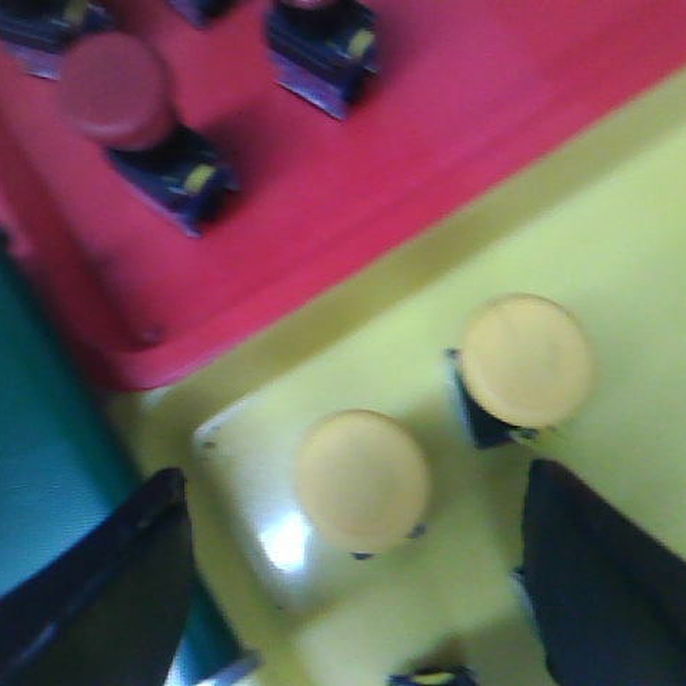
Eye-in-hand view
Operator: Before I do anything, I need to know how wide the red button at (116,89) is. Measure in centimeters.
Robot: Approximately 3.5 centimetres
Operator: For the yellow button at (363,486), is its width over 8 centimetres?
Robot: No
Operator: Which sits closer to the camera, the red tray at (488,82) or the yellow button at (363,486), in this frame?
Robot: The yellow button
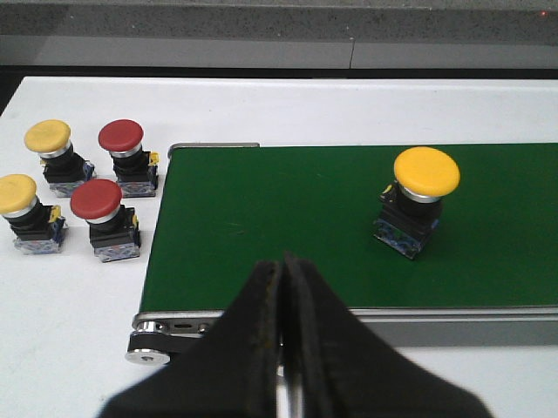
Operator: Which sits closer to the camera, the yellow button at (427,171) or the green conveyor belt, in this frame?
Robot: The yellow button
